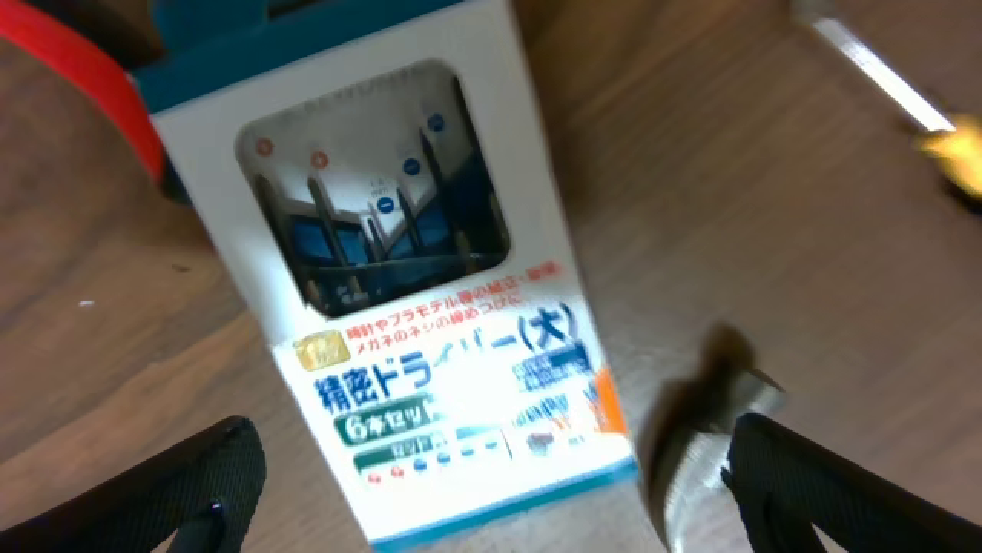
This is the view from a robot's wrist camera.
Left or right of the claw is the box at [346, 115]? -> left
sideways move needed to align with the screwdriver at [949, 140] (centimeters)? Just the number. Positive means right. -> +11.7
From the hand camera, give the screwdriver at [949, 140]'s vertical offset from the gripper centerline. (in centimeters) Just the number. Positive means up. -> +5.0
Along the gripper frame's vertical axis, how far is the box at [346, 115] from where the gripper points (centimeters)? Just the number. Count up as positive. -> +5.7
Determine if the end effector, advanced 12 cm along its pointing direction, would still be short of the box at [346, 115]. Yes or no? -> No.
